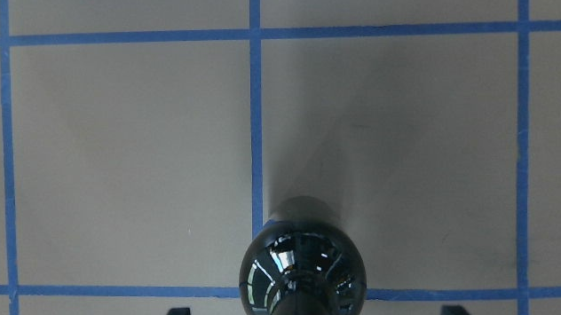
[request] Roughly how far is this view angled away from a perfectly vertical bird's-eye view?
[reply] About 3°.
